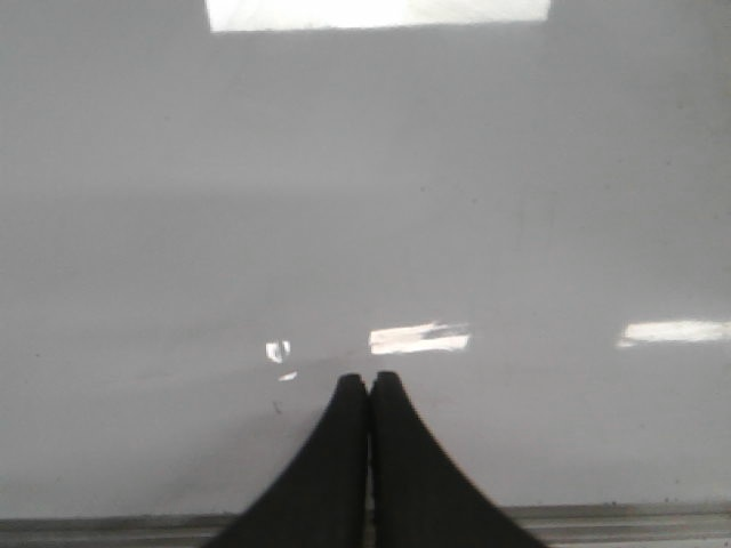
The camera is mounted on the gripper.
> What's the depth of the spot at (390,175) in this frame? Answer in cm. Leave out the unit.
16.7
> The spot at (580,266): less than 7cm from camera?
No
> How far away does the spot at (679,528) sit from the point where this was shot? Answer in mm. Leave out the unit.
163
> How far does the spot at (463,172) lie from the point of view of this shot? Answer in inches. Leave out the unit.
6.6
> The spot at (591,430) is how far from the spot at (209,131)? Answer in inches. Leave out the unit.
5.6
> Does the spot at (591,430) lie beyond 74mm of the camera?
Yes
